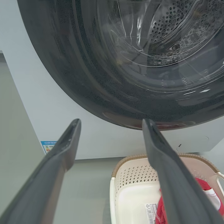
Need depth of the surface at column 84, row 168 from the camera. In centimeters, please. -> 51.8 centimeters.
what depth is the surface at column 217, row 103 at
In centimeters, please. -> 36.4 centimeters.
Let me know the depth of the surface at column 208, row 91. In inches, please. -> 14.0 inches.
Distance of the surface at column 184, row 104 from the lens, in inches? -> 14.7 inches.
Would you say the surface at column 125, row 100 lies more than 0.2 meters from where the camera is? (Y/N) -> Y.
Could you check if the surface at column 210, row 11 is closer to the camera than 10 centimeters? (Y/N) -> N.
